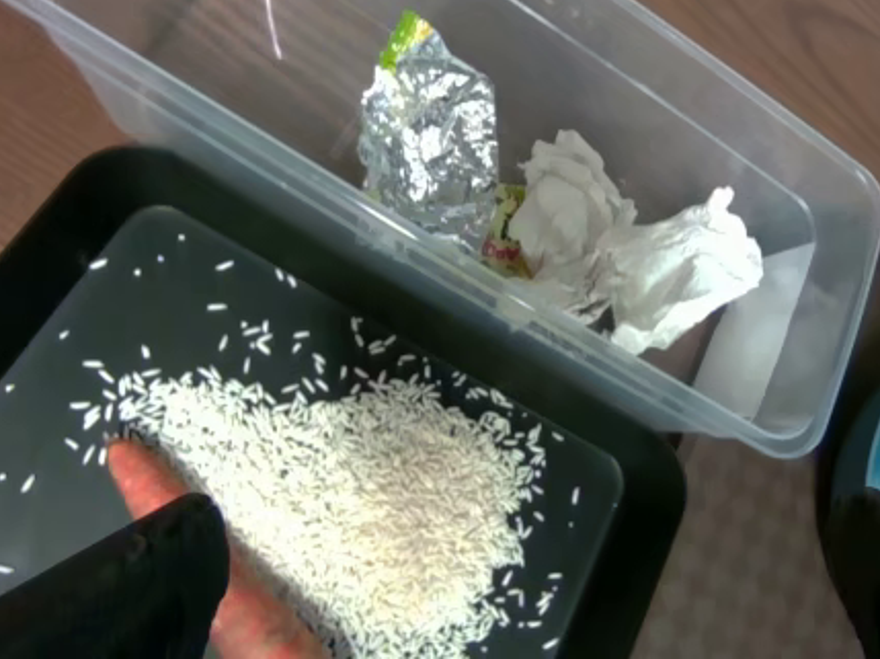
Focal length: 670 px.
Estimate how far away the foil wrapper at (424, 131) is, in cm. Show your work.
True size ≈ 5.8 cm
Opposite edges: (362, 131), (495, 131)
Apparent size = 495 - 362 = 133 px
Distance = focal length · true size / apparent size = 670 · 5.8 / 133 = 29.2 cm
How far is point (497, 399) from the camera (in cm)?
30.3
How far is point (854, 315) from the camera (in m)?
0.26
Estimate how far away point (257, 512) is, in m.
0.26
